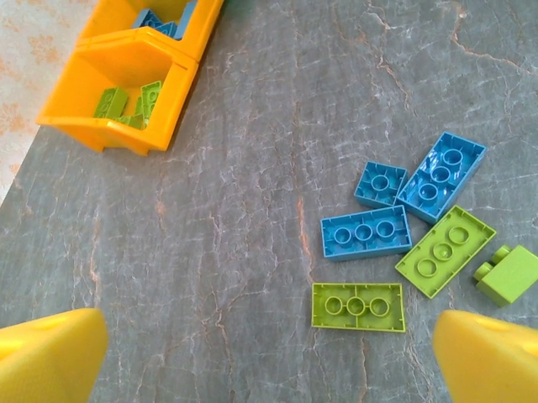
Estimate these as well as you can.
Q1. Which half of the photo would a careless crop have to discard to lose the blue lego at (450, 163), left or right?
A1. Right.

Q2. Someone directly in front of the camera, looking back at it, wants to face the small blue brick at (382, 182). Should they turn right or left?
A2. Left.

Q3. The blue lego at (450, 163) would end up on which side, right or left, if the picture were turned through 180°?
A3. Left.

